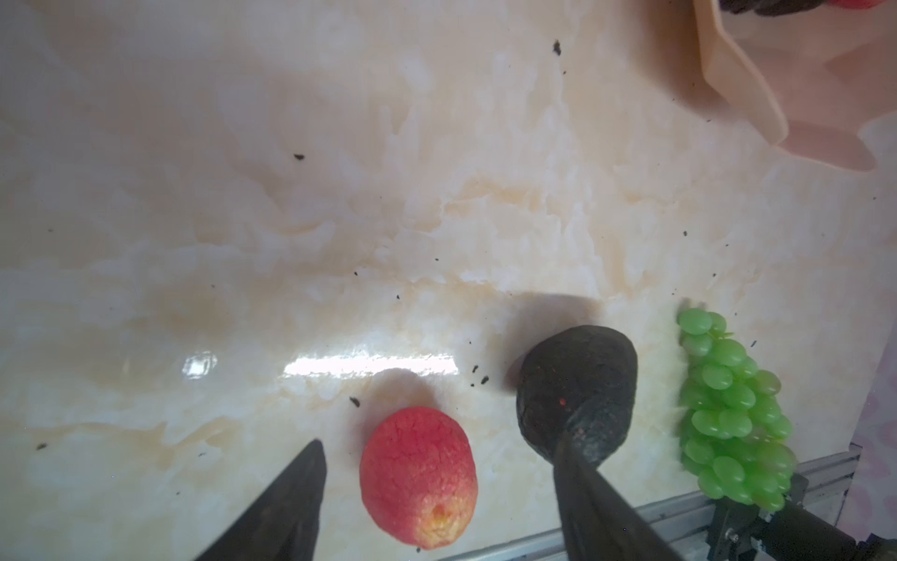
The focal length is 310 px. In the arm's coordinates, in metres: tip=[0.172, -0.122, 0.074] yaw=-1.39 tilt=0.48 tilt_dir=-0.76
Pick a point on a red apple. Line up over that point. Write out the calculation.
Red apple: pixel (418, 470)
Where the gripper would land: (379, 362)
Offset right in the image ~ 0.006 m
Offset up in the image ~ -0.029 m
Image right, in the arm's axes = (cos(yaw), sin(yaw)) = (cos(-1.39), sin(-1.39)) = (0.180, -0.984)
Image up, in the arm's axes = (-sin(yaw), cos(yaw)) = (0.984, 0.180)
Move = offset right * image right + offset up * image up = 0.006 * (0.180, -0.984) + (-0.029) * (0.984, 0.180) = (-0.027, -0.011) m
New position = tip + move = (0.172, -0.122) + (-0.027, -0.011) = (0.145, -0.133) m
Distance to move = sqrt((-0.027)**2 + (-0.011)**2) = 0.029 m
Lined up to begin with (within 0.02 m)? 0.029 >= 0.02, so no
